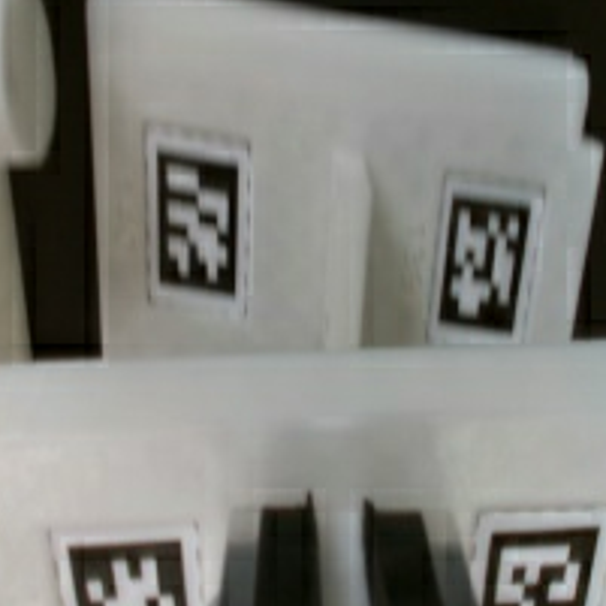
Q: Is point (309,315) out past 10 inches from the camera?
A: no
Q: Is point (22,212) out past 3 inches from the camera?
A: yes
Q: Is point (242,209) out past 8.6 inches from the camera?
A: no
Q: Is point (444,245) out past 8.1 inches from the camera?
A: no
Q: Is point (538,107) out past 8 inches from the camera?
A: no
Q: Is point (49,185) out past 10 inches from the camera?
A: no
